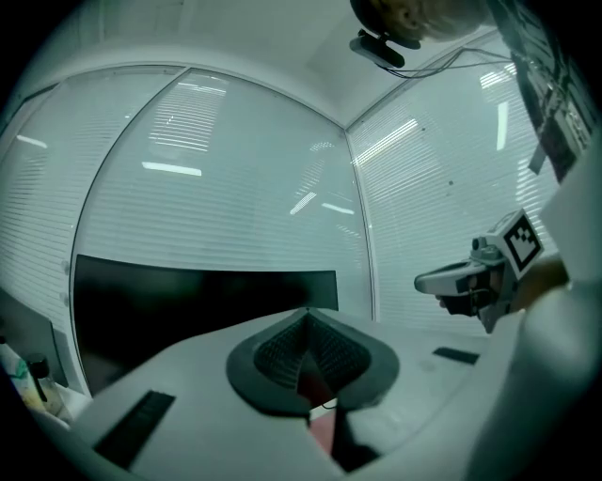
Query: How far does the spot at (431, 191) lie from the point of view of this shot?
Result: 515 millimetres.
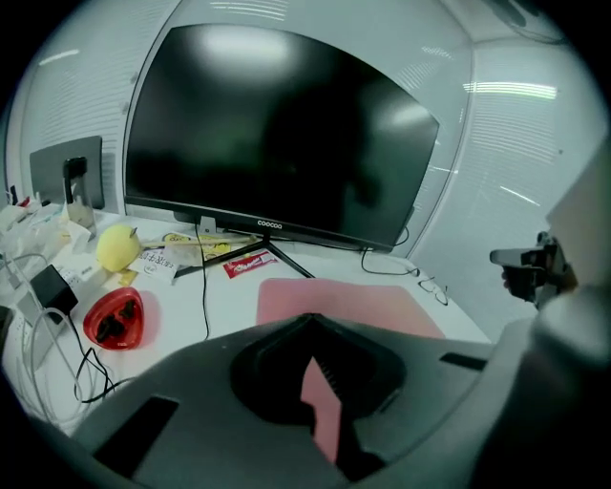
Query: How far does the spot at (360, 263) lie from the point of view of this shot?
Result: 467 millimetres.
